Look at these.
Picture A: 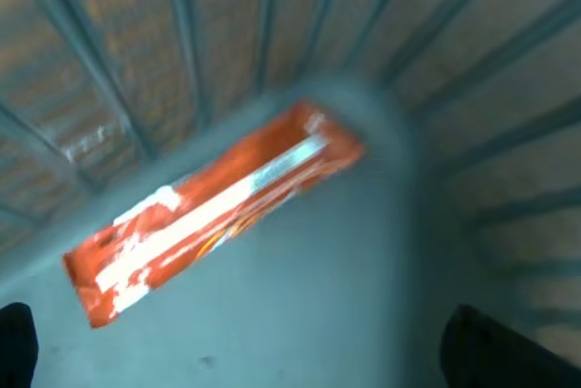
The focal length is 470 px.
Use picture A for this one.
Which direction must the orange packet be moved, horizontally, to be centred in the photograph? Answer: right
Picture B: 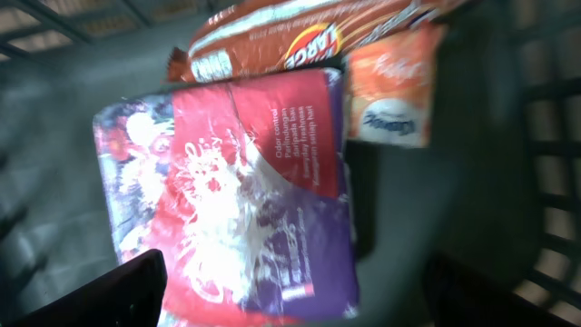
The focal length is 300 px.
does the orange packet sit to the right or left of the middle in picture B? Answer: right
